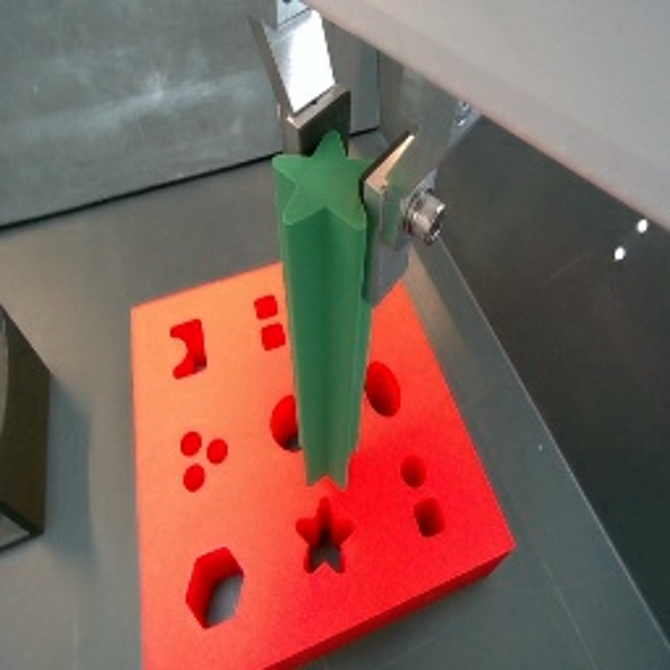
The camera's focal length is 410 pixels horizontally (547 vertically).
Query: Is pixel (66, 396) out past 20 inches from the camera?
Result: no
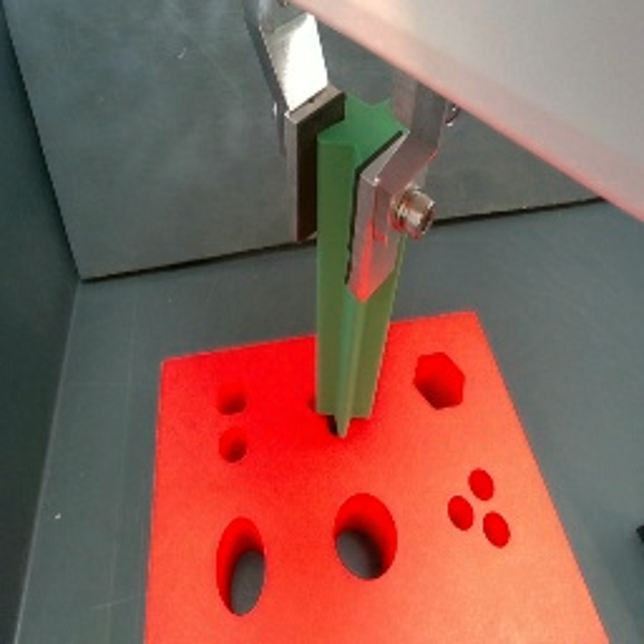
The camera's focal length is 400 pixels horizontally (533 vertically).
Query: Is pixel (122, 572) out past 19 inches from the camera?
Result: no
